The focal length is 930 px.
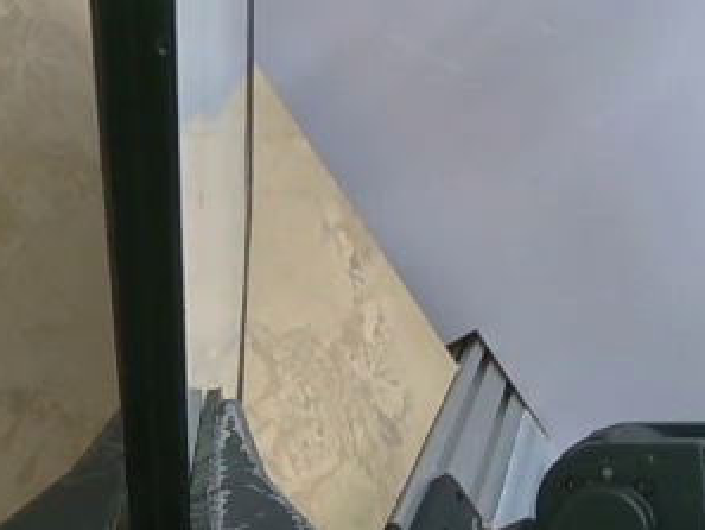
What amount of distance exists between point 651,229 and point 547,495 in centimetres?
31.5

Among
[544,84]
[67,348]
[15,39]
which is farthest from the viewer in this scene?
[544,84]

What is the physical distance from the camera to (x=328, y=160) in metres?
0.704

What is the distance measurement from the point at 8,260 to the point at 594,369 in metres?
0.485

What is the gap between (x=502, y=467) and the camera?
0.625 m

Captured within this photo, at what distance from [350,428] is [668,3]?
34.7 cm

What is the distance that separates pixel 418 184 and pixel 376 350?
0.550 ft

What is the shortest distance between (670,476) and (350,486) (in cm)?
15.6

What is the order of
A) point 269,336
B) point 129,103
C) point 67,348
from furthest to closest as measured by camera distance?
point 269,336, point 67,348, point 129,103

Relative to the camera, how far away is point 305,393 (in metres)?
0.479

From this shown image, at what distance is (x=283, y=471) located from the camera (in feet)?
1.399

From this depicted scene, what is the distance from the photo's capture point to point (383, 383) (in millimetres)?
560

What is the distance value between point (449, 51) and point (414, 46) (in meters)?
0.025

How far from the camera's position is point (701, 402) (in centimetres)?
69.6

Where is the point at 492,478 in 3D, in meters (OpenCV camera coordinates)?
(0.088, 0.136, 0.604)

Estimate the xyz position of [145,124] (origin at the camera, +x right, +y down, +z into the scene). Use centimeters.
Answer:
(-1.7, -1.2, 7.5)

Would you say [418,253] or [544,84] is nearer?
[544,84]

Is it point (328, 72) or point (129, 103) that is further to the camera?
point (328, 72)

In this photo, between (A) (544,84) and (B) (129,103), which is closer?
(B) (129,103)

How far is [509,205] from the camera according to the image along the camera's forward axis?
684mm

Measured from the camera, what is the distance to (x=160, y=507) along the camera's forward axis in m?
0.088

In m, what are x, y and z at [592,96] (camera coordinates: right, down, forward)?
(0.159, -0.113, 0.648)

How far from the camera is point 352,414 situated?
0.509m
